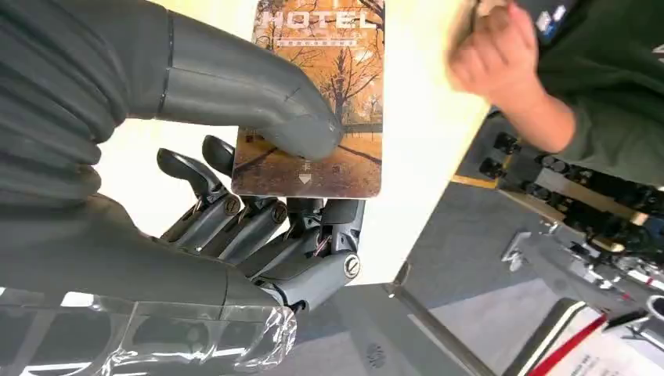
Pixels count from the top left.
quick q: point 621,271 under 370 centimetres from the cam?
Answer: yes
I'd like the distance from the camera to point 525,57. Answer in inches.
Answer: approximately 14.6 inches
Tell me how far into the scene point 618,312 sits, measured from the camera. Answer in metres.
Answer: approximately 2.790 metres
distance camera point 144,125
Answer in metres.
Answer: approximately 0.240 metres
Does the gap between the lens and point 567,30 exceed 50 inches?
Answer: no
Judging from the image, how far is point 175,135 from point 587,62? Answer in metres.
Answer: approximately 0.697 metres
